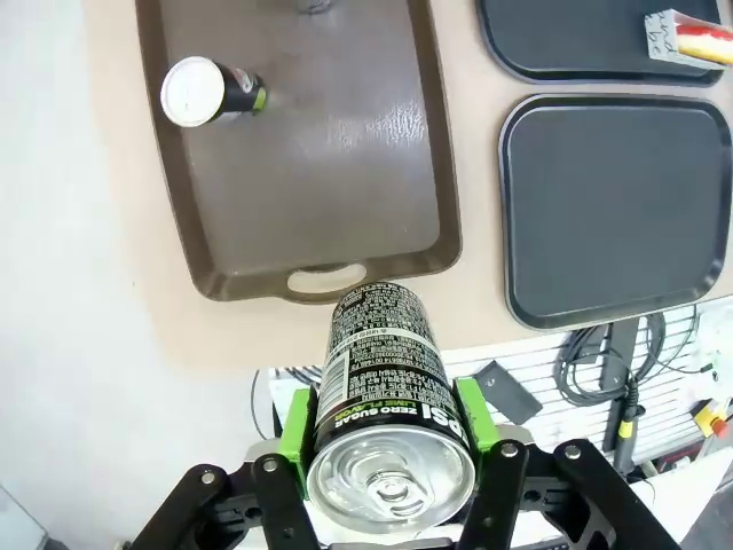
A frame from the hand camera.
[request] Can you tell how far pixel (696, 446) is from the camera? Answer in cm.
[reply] 80.6 cm
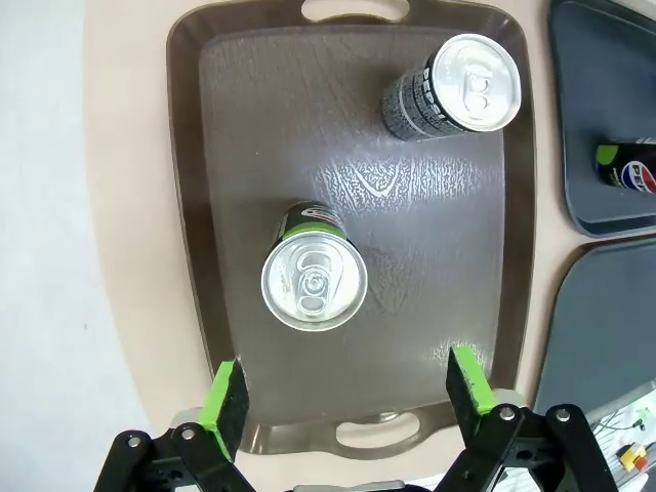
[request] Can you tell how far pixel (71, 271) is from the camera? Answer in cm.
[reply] 27.5 cm
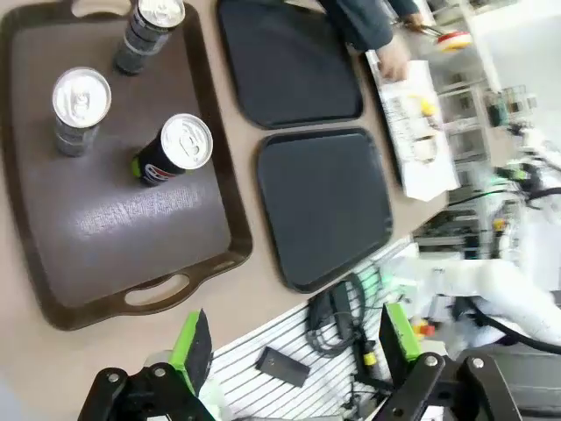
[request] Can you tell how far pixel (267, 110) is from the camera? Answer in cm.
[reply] 48.5 cm
